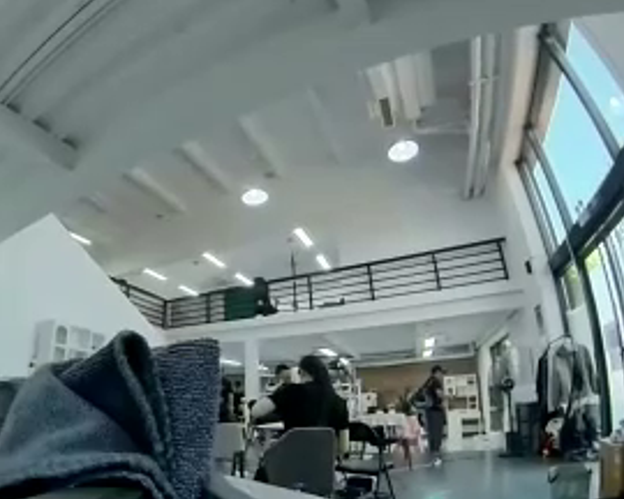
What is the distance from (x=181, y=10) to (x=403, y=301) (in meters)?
6.367

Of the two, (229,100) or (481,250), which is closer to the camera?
(229,100)

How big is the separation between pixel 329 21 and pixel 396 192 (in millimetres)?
6427

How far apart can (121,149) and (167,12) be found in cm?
87.9

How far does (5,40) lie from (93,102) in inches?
24.73

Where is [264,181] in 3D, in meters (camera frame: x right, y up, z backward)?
(-1.095, 1.670, -8.639)

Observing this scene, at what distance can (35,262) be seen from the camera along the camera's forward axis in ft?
11.709

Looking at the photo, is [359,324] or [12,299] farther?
[359,324]

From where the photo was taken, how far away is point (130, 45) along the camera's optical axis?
155.0cm

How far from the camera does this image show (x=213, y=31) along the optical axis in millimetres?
1626

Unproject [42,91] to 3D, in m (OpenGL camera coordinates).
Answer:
(-1.460, 1.015, -1.586)

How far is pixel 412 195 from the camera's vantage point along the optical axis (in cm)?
776.9

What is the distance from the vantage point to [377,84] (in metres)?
5.348

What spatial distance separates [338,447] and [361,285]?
569.9cm

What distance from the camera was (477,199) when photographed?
24.407ft

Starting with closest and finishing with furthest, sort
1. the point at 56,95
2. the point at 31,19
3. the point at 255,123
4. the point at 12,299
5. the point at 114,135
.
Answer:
the point at 31,19, the point at 56,95, the point at 114,135, the point at 12,299, the point at 255,123

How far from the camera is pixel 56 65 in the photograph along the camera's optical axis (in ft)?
4.889

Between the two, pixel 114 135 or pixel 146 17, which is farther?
pixel 114 135

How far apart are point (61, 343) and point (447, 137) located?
7.389 meters

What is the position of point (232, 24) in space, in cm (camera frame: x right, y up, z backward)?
(-31.5, 112.6, -161.6)

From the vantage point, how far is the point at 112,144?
195.7 centimetres

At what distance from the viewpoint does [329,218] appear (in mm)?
8081

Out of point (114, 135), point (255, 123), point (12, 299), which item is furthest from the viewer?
point (255, 123)
